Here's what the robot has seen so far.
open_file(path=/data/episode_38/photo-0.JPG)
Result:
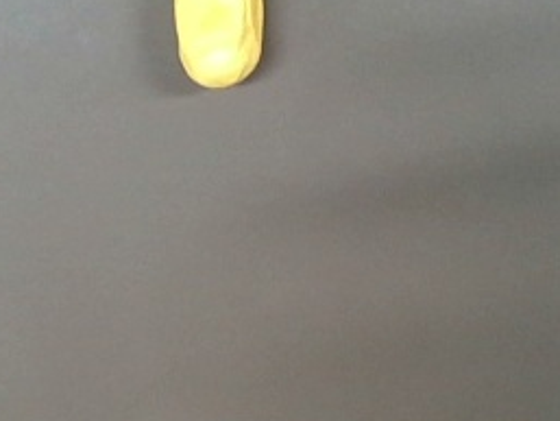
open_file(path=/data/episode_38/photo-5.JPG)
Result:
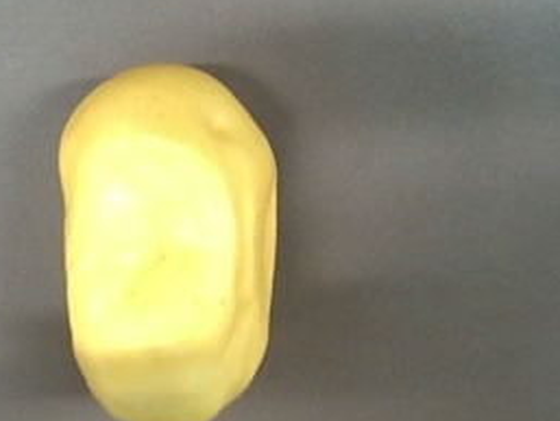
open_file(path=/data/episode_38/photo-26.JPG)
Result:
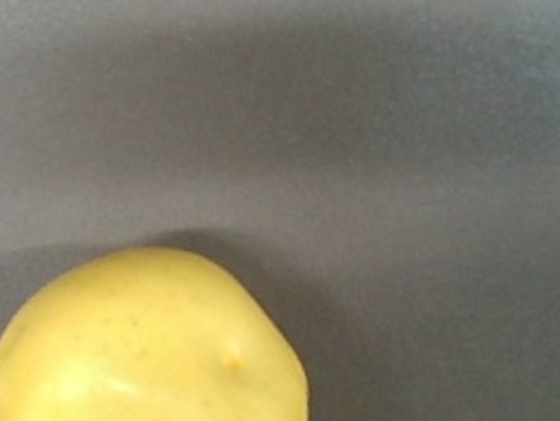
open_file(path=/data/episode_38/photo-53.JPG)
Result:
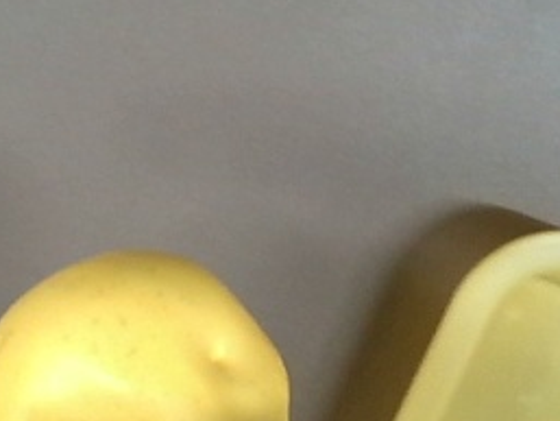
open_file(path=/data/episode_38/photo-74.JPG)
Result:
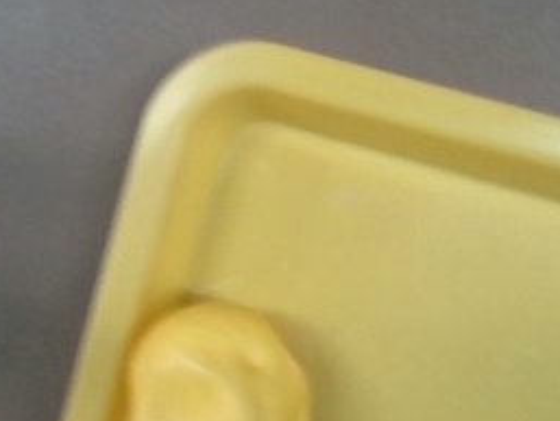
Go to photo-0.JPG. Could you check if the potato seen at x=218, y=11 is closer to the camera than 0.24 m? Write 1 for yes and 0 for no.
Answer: 0
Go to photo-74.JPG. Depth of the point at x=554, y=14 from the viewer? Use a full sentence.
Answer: Seen from the camera, the point at x=554, y=14 lies at a depth of 0.285 m.
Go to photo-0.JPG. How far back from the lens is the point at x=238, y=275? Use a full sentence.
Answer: The camera sees the point at x=238, y=275 at a depth of 0.608 m.
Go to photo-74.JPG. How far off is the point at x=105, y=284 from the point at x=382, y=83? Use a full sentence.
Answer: The distance separating the point at x=382, y=83 and the point at x=105, y=284 is roughly 0.116 m.
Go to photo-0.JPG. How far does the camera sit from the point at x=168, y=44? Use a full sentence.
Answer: The estimated depth of the point at x=168, y=44 from the camera is 0.565 m.
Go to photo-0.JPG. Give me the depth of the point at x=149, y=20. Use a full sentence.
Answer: Along the camera's viewing axis, the point at x=149, y=20 is 0.561 m out.
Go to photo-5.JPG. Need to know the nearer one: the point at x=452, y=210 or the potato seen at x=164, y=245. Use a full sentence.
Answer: Of the point at x=452, y=210 and the potato seen at x=164, y=245, the camera is closer to the potato seen at x=164, y=245.
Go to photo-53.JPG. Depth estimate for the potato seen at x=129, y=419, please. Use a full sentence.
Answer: The camera depth at the potato seen at x=129, y=419 is 0.133 m.
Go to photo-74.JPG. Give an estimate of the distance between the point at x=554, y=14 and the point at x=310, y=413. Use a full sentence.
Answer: Going straight from the point at x=554, y=14 to the point at x=310, y=413 covers 0.158 m.
